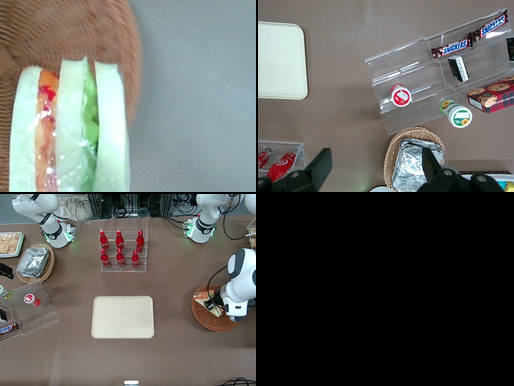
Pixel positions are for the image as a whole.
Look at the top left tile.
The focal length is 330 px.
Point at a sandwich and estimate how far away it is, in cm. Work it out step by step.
Position in the image: (72, 185)
Opposite edges: (9, 185), (129, 185)
Apparent size = 129 − 9 = 120 px
Real size ≈ 4.9 cm
Distance from the camera = focal length × real size / apparent size = 330 × 4.9 / 120 = 13.5 cm
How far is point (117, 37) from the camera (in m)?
0.314
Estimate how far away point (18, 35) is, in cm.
34.5
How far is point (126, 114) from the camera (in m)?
0.325
